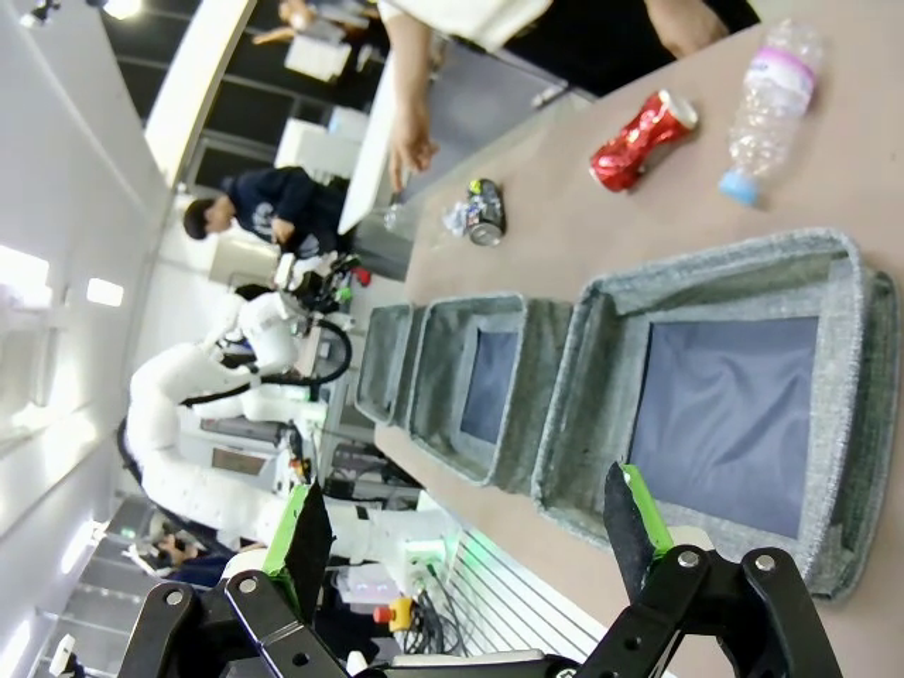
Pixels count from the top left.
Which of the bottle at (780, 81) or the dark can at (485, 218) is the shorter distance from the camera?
Closer: the bottle

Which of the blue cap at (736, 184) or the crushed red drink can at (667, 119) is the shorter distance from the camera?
Closer: the blue cap

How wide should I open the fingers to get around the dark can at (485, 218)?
Around 60 millimetres across.

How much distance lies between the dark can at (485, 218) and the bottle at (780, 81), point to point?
That's roughly 534 millimetres.

